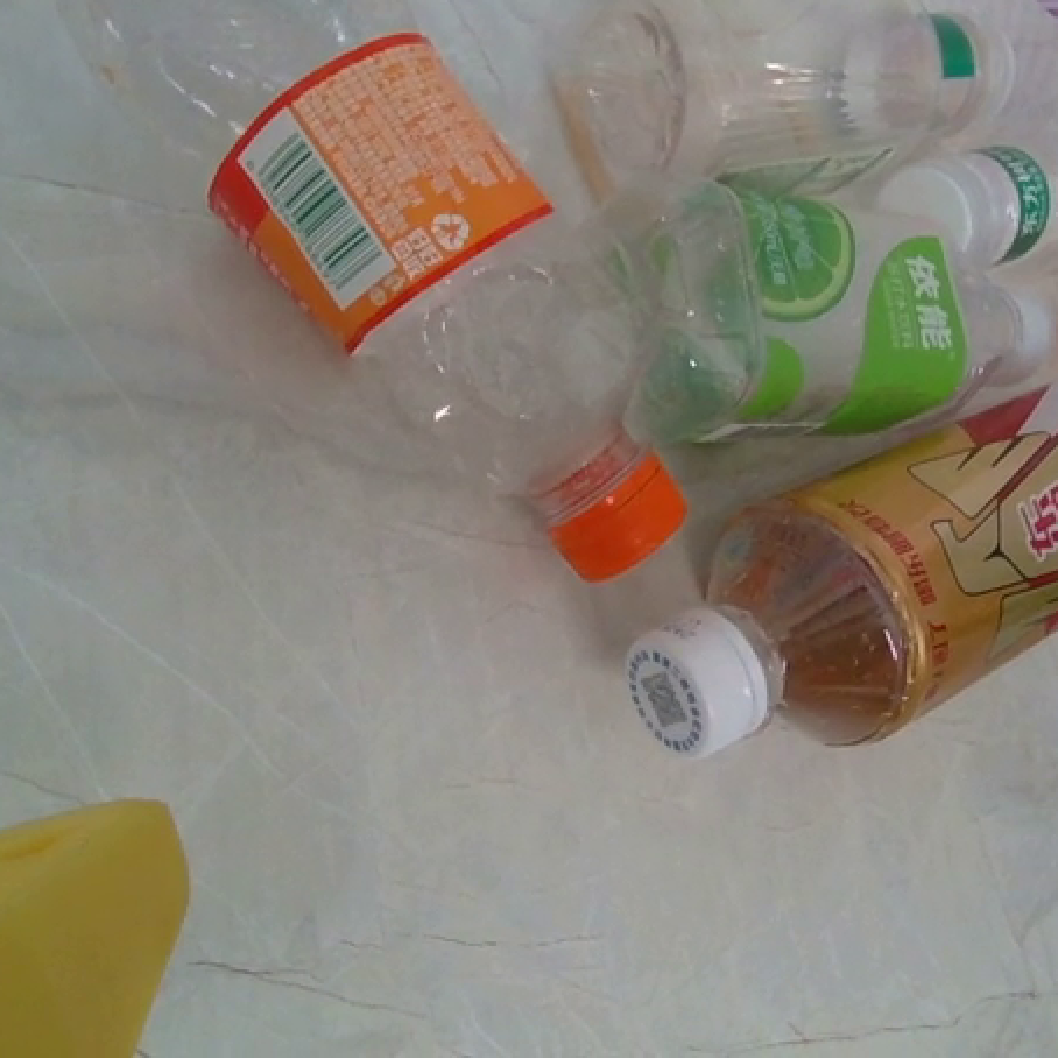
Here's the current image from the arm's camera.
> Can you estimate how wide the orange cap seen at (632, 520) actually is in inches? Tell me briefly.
I'd say 0.6 inches.
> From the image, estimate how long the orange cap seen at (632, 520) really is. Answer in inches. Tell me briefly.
My estimate is 1.1 inches.
